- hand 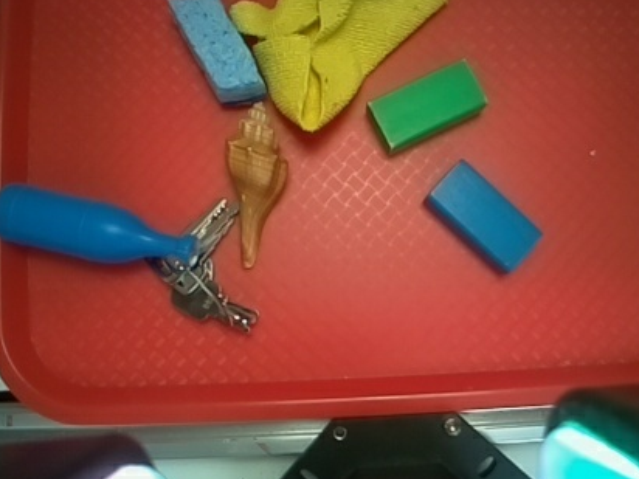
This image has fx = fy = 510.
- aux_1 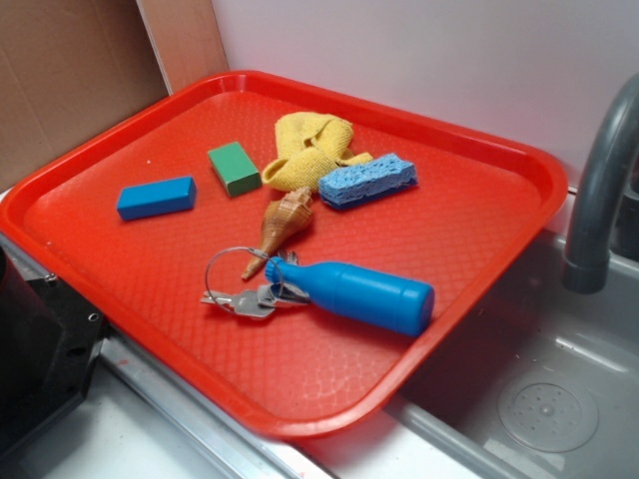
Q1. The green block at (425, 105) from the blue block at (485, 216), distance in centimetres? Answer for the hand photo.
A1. About 6.7 cm.

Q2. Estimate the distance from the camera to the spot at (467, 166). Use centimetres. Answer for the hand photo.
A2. About 27.9 cm.

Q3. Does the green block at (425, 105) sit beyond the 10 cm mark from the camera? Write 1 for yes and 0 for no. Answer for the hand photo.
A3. 1

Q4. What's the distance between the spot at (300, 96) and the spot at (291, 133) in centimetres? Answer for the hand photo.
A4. About 3.0 cm.

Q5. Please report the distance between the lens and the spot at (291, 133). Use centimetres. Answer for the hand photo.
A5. About 29.7 cm.

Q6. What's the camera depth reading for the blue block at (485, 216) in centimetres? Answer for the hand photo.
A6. About 27.5 cm.

